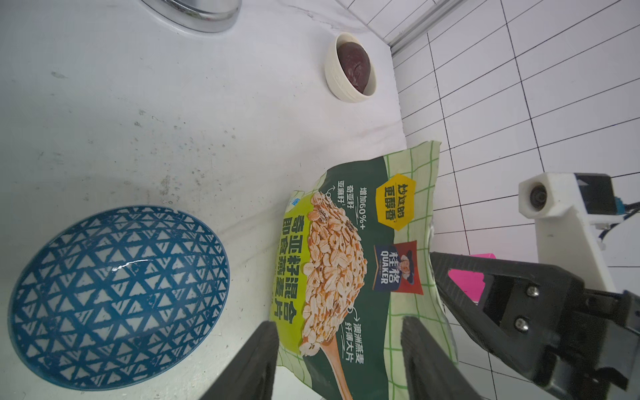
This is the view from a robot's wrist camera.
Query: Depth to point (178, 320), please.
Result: roughly 199 mm
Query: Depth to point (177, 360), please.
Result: roughly 169 mm
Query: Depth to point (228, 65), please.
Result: roughly 301 mm
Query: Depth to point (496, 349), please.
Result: roughly 136 mm
